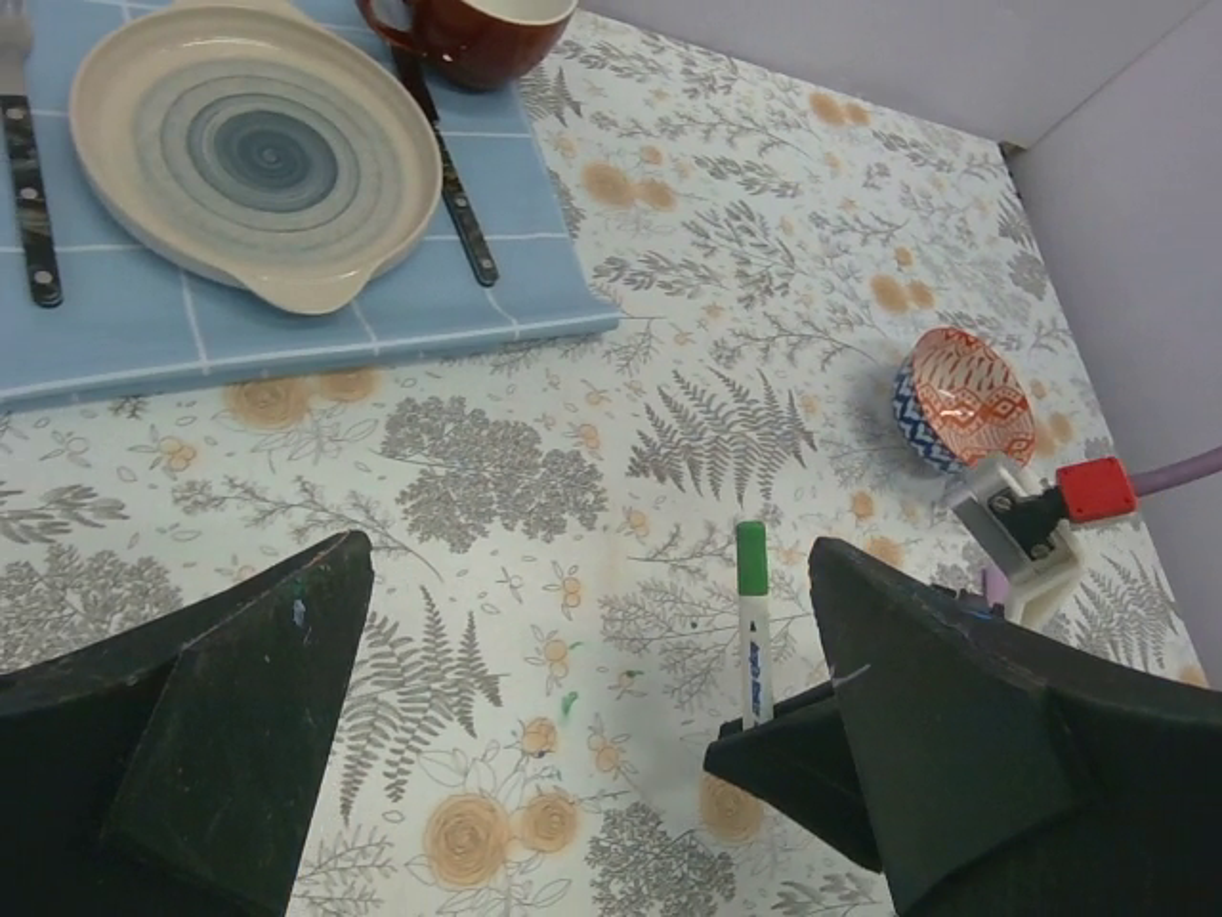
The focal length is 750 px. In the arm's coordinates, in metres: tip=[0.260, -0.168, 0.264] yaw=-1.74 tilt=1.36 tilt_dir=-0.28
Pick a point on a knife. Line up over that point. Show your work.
Knife: pixel (449, 182)
Going straight down, the gripper lands at: (359, 713)
Gap right in the image ≈ 0.006 m
Gap up in the image ≈ 0.316 m
Image right, in the arm's axes = (cos(yaw), sin(yaw)) = (cos(-1.74), sin(-1.74)) = (-0.168, -0.986)
Image up, in the arm's axes = (-sin(yaw), cos(yaw)) = (0.986, -0.168)
Move = gap right × image right + gap up × image up = 0.006 × (-0.168, -0.986) + 0.316 × (0.986, -0.168) = (0.311, -0.059) m
New position = tip + move = (0.260, -0.168) + (0.311, -0.059) = (0.571, -0.227) m
Length of the move = √(0.311² + (-0.059)²) = 0.317 m
Lined up already (within 0.02 m)? 0.317 ≥ 0.02, so no
